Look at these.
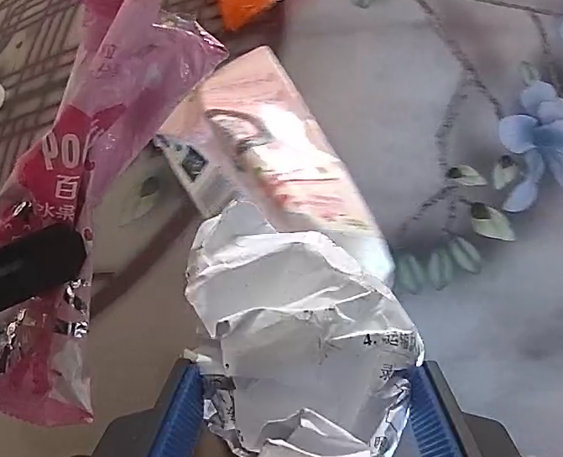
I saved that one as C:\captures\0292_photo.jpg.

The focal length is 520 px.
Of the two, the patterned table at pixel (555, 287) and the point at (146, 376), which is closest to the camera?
The patterned table at pixel (555, 287)

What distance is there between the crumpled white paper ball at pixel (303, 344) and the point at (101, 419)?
7.4 inches

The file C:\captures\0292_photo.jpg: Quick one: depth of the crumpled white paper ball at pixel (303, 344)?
4.4 inches

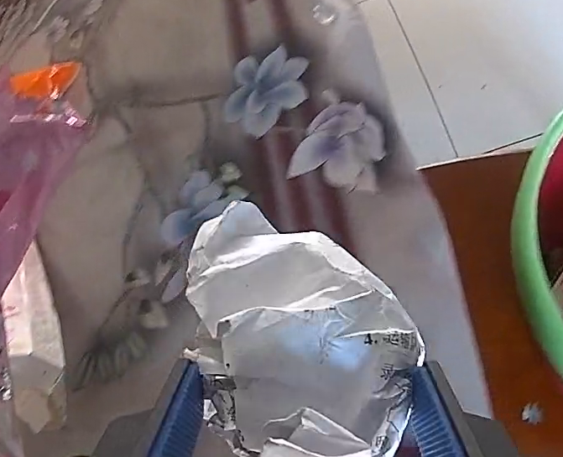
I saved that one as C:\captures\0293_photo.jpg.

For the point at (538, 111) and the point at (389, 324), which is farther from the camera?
The point at (538, 111)

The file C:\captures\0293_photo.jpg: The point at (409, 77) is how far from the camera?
46.9 inches

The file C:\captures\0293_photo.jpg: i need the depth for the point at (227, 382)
4.5 inches

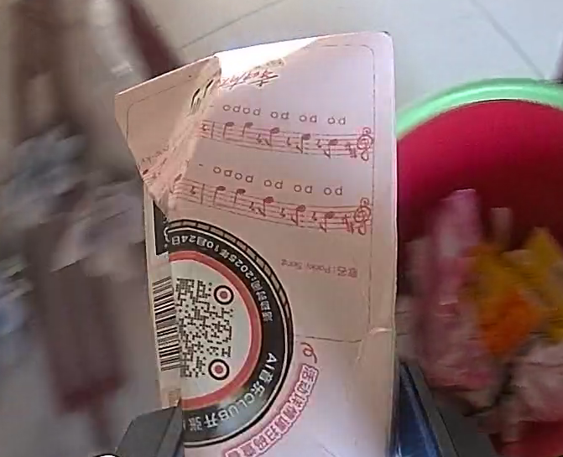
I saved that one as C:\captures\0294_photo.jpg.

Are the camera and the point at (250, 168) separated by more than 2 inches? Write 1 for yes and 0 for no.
1

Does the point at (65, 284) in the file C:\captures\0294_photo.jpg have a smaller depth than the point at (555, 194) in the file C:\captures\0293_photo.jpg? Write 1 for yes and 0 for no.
1

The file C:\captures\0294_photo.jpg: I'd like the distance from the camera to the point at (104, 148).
11.0 inches

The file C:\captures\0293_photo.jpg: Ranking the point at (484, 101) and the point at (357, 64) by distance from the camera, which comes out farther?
The point at (484, 101)

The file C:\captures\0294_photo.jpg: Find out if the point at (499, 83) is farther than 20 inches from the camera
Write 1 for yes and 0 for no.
0

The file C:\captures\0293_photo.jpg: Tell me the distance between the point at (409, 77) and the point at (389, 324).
46.3 inches

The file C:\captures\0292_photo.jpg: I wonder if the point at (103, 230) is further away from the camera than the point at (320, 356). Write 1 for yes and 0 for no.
1

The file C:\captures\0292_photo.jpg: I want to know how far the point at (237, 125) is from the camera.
8.7 inches

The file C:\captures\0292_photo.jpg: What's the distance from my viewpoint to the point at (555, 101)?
9.1 inches

